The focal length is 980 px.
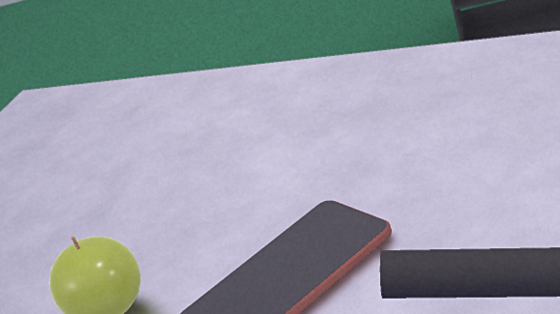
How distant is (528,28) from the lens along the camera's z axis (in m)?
2.61

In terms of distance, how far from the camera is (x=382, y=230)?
2.264 feet

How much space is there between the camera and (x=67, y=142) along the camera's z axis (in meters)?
1.00

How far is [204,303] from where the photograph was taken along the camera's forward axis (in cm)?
68.3

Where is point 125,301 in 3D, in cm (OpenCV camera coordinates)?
(-10.9, 10.3, 69.5)

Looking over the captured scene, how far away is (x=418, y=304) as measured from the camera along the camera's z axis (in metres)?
0.62

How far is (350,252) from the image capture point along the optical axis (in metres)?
0.68

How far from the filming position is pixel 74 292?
681mm

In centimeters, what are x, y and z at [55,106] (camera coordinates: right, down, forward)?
(-24.5, -5.5, 108.2)

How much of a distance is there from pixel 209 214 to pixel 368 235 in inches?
6.35

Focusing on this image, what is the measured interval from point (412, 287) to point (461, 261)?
0.03 meters

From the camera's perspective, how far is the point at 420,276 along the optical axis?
43.1 centimetres
